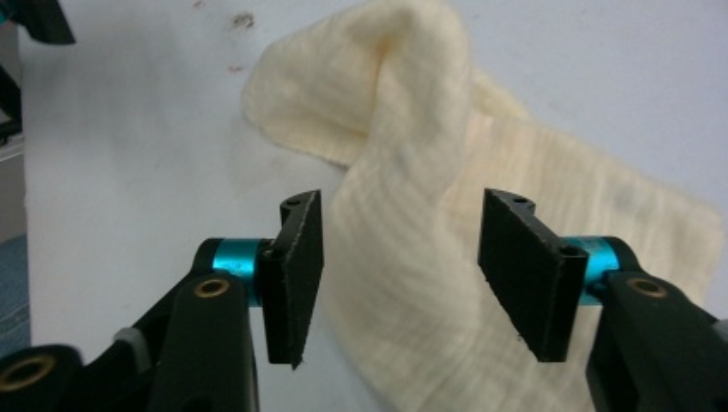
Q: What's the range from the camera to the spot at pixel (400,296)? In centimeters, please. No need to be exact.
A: 17 cm
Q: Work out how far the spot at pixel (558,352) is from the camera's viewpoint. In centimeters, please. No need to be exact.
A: 7 cm
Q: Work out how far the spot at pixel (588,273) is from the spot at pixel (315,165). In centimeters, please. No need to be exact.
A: 16 cm
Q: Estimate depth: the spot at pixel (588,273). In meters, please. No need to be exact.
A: 0.07 m
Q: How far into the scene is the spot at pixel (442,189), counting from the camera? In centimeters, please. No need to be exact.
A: 18 cm
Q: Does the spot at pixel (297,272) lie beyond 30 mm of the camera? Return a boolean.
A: true
